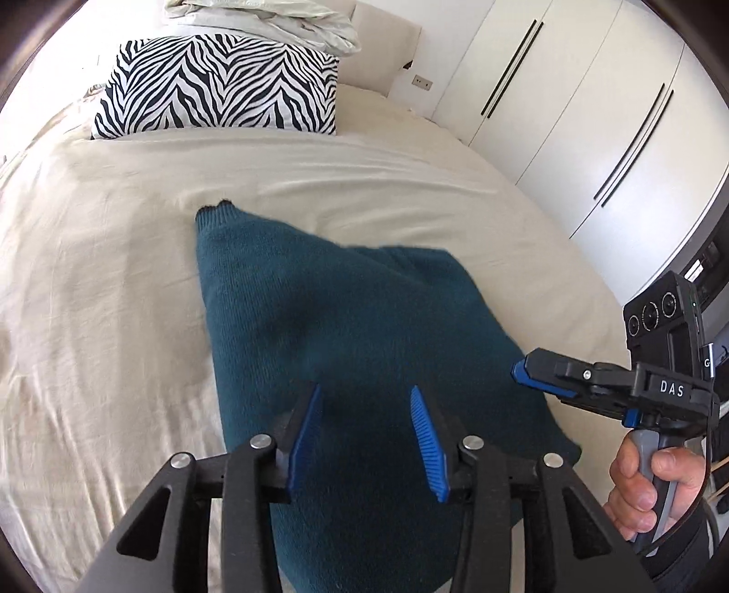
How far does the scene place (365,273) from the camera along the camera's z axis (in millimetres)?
202

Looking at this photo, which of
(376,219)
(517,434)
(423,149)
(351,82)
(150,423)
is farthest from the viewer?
(351,82)

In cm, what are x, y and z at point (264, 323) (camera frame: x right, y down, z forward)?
(-5.5, 0.5, 14.6)

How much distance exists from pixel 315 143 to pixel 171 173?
267mm

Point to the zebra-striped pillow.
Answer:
(218, 86)

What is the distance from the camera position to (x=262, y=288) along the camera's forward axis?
0.515 feet

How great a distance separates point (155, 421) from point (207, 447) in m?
0.039

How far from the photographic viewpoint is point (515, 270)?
1.242ft

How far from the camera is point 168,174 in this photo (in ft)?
0.859

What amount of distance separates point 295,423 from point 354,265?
0.451 ft

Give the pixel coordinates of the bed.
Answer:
[91, 319]

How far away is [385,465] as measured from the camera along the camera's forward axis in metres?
0.129

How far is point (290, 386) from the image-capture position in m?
0.134

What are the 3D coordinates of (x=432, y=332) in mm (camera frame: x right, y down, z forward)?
(49, 13, 198)

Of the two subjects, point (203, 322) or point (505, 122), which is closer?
point (203, 322)

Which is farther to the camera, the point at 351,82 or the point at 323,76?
the point at 351,82

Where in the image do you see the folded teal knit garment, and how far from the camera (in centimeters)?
(356, 365), 15.6 centimeters

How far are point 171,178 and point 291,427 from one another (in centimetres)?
35.0

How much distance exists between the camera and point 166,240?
0.659ft

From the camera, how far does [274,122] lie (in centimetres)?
46.4
